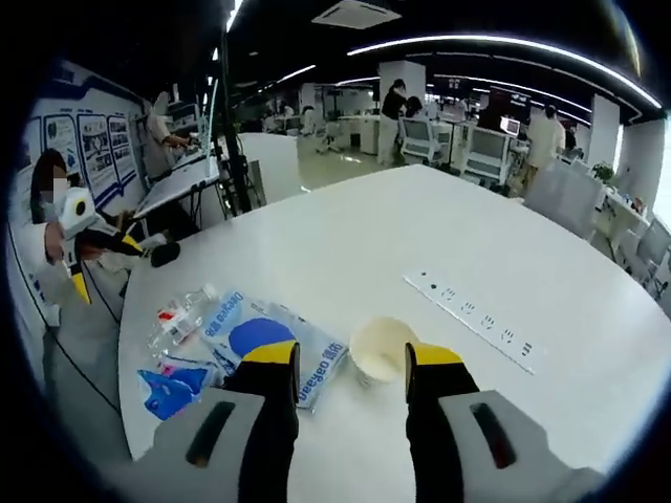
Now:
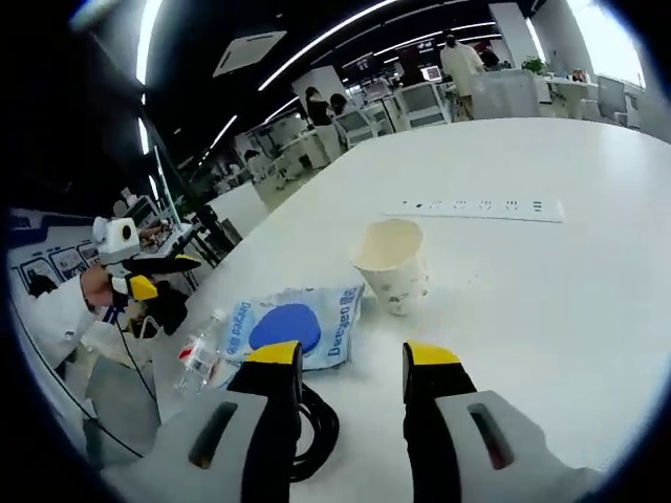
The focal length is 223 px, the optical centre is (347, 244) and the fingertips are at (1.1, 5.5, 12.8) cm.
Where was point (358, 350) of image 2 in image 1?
[320, 406]
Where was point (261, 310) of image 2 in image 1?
[250, 312]
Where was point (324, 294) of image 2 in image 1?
[313, 334]
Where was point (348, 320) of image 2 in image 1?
[323, 375]
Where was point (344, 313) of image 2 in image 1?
[322, 367]
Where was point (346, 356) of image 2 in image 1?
[309, 406]
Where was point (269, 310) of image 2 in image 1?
[258, 317]
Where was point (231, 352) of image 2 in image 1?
[208, 334]
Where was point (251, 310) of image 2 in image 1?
[240, 304]
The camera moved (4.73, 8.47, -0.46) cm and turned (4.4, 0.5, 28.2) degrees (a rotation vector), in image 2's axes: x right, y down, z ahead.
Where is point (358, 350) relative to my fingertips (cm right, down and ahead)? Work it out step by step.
Match in image 1: (320, 406)
Lens distortion: too large to triangulate
Depth by eye ≈ 20.7 cm
Right of the camera ≈ 1.1 cm
Down from the camera ≈ 10.8 cm
Offset = (right, down, depth) − fingertips = (1.1, 10.8, 20.7) − (1.1, 5.5, 12.8) = (0.0, 5.3, 7.9) cm
Is that point where the fingertips would close? no
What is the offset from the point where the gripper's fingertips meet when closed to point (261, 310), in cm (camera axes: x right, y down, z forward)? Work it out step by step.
Match in image 1: (250, 312)
Lens distortion: too large to triangulate
Depth by eye ≈ 29.9 cm
Right of the camera ≈ -12.7 cm
Down from the camera ≈ 9.8 cm
Offset = (right, down, depth) − fingertips = (-12.7, 9.8, 29.9) − (1.1, 5.5, 12.8) = (-13.8, 4.3, 17.1) cm
Is that point where the fingertips would close? no
